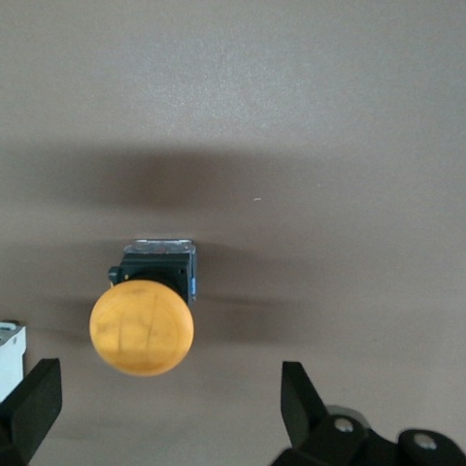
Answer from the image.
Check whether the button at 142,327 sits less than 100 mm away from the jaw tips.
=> Yes
